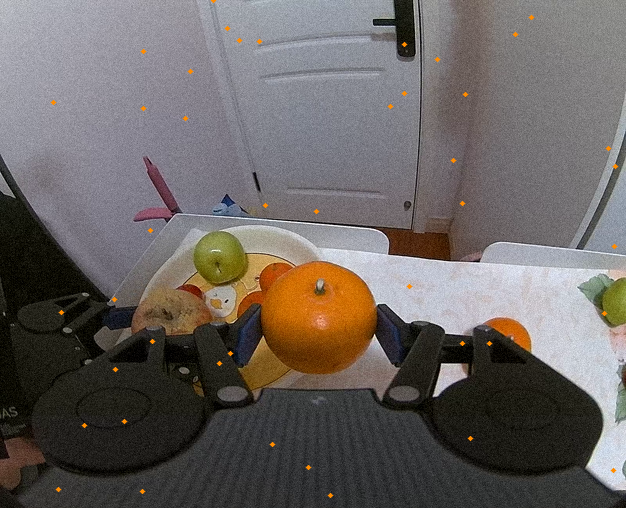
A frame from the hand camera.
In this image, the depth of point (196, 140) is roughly 100.7 cm.
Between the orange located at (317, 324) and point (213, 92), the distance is 122.2 cm.
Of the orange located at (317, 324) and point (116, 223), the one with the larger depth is point (116, 223).
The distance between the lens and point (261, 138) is 122.1 cm.
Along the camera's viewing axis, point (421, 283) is 27.8 cm out.
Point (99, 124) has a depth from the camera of 57.8 cm.
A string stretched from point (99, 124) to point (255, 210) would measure 98.3 cm.
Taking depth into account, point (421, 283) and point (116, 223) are 81.3 cm apart.
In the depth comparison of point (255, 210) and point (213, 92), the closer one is point (213, 92).
